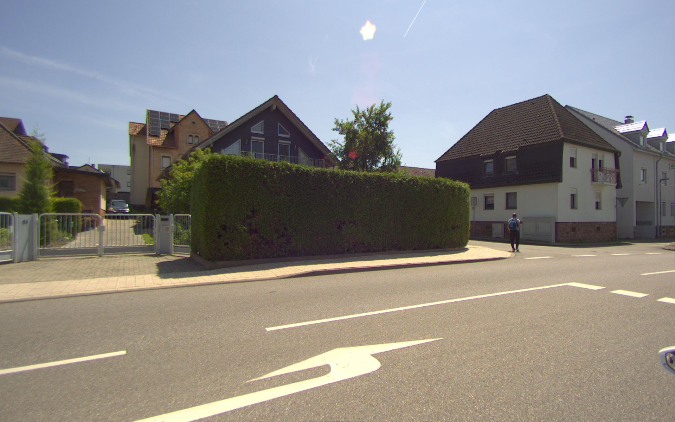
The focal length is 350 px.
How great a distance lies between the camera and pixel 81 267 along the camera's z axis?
28.0ft

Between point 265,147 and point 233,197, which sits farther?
point 265,147

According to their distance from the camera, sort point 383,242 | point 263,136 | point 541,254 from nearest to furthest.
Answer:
point 383,242 → point 541,254 → point 263,136

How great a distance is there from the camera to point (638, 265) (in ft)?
34.8

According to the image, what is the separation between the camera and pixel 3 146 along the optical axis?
23.5 metres

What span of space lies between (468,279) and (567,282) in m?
2.08

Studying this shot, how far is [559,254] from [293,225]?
34.0 feet

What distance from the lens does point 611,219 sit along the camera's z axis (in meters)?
31.0

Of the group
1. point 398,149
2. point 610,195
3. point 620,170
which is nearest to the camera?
point 398,149

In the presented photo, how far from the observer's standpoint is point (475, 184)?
28728mm

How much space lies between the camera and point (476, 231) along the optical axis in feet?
94.9

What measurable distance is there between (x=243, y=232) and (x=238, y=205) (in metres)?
0.75

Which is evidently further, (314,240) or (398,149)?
(398,149)

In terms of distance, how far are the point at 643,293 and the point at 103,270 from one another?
11.4 m

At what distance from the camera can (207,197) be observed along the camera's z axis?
8.63 meters

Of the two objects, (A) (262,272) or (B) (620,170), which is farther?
(B) (620,170)

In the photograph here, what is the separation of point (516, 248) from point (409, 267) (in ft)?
31.0

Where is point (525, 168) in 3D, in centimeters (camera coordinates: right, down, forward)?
(1364, -320, 2546)

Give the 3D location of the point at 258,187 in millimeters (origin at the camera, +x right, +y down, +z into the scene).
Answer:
(-2190, -682, 9281)

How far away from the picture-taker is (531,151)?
25.2 meters

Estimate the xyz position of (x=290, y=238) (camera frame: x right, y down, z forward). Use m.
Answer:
(-1.40, 0.69, 9.88)

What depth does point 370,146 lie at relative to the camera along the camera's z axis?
799 inches

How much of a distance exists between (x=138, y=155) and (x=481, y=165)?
4020 cm
